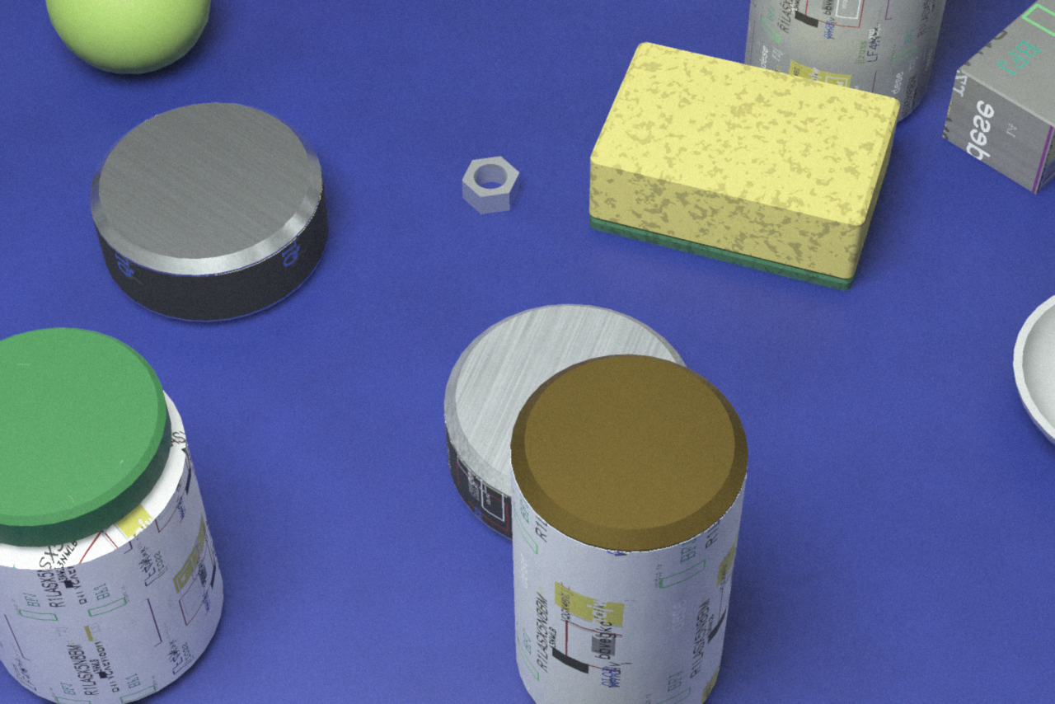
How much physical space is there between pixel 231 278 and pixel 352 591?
125 millimetres

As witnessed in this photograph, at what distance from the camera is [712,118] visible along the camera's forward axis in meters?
0.73

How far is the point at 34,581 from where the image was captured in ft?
1.86

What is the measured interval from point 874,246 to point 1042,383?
87mm

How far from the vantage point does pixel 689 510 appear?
533 millimetres

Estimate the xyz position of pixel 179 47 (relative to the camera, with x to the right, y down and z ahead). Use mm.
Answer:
(-138, -121, 786)

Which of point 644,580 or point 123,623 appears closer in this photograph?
point 644,580

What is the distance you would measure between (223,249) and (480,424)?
0.394ft

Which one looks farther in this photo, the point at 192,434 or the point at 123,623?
the point at 192,434

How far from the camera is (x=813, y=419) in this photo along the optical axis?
701 millimetres

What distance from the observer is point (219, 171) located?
72.8 cm

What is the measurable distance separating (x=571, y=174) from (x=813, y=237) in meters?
0.11

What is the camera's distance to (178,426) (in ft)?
1.93

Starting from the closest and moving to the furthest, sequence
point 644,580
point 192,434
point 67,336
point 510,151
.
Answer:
point 644,580, point 67,336, point 192,434, point 510,151

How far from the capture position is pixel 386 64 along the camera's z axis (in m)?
0.81

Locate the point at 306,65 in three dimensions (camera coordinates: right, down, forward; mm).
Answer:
(-90, -117, 811)

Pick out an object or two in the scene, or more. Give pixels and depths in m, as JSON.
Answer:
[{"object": "jar", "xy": [97, 523], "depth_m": 0.557}, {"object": "can", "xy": [210, 211], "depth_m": 0.716}]

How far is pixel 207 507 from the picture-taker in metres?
0.68
